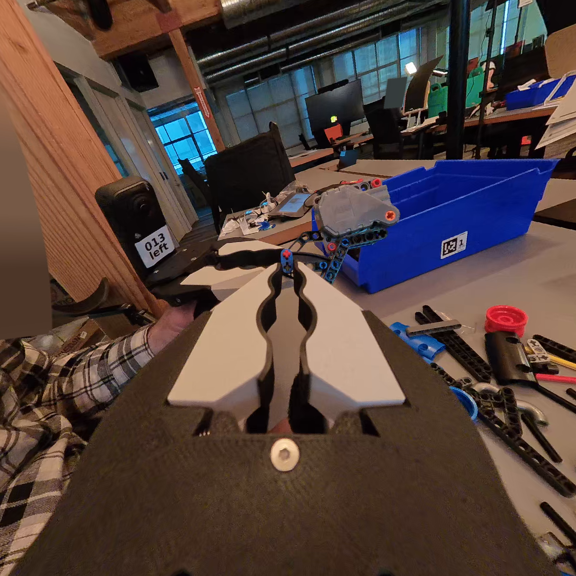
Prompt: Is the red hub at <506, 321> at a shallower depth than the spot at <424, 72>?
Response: yep

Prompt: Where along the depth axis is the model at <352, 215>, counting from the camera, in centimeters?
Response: Roughly 15.3 cm from the viewpoint.

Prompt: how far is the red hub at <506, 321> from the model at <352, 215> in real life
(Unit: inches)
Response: Approximately 8.4 in.

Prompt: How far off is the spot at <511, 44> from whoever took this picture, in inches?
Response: Roughly 161.4 in from the viewpoint.

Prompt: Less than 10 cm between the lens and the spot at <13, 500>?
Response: nope

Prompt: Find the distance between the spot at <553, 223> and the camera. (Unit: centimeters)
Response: About 38.7 cm.

